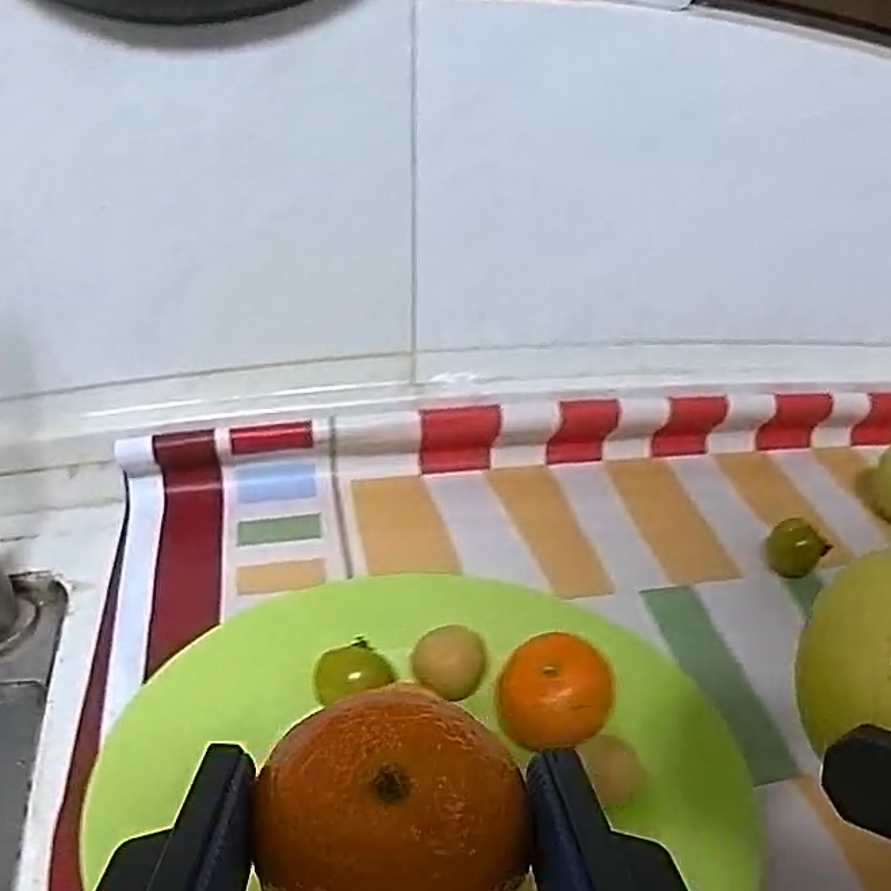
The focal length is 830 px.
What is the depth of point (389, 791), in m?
0.102
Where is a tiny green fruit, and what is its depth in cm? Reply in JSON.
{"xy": [796, 547], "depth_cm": 36.2}
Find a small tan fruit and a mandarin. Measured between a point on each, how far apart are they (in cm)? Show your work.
Small tan fruit: pixel (448, 662), depth ≈ 29.9 cm
Mandarin: pixel (553, 689), depth ≈ 27.3 cm
Offset across the image ≈ 3.4 cm
Depth offset = 29.9 − 27.3 = 2.6 cm
Total distance = √(offset across the image² + depth offset²) = √(3.4² + 2.6²) = 4.3 cm
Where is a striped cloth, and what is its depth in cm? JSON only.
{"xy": [672, 517], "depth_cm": 41.1}
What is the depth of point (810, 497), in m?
0.426
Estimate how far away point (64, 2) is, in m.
0.284
